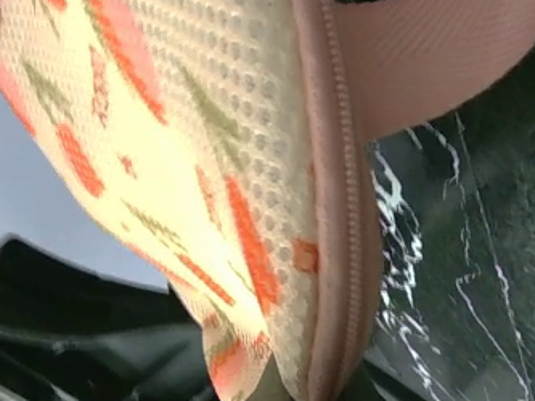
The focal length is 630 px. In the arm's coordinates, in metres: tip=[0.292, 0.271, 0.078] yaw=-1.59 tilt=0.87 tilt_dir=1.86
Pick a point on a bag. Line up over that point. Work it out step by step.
Bag: at (155, 21)
Spot straight below the gripper: (510, 184)
Offset right in the picture ≈ -0.050 m
Offset up in the picture ≈ 0.060 m
Picture right, in the arm's axes = (cos(yaw), sin(yaw)) = (cos(-1.59), sin(-1.59)) = (-0.019, -1.000)
Picture up, in the arm's axes = (-sin(yaw), cos(yaw)) = (1.000, -0.019)
Move = offset right * picture right + offset up * picture up = -0.050 * (-0.019, -1.000) + 0.060 * (1.000, -0.019) = (0.061, 0.049) m
New position = tip + move = (0.292, 0.271) + (0.061, 0.049) = (0.353, 0.320) m
Length of the move = sqrt(0.061^2 + 0.049^2) = 0.078 m
Lined up already (within 0.02 m)? 0.078 >= 0.02, so no
